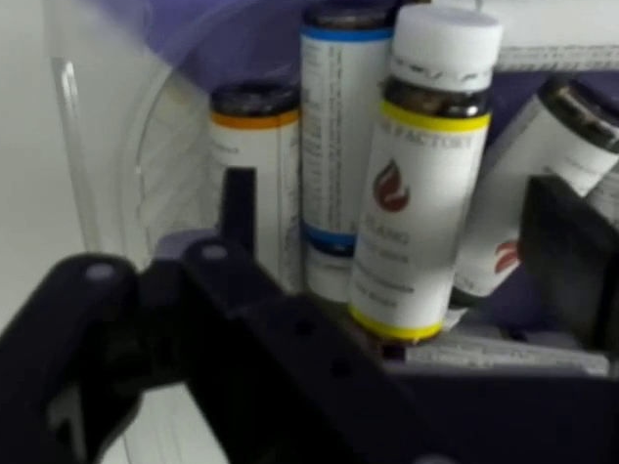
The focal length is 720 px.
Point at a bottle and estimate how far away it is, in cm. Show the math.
Pixel: (430, 129)
Opposite edges: (368, 163), (473, 186)
Size in pixels = sqrt((473 - 368)**2 + (186 - 163)**2) = 107 px
Physical size ~ 2.3 cm
Distance from the camera = focal length * physical size / size in pixels = 720 * 2.3 / 107 = 15.5 cm
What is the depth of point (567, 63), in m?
0.163
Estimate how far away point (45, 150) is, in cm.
21.0
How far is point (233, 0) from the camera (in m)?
0.189
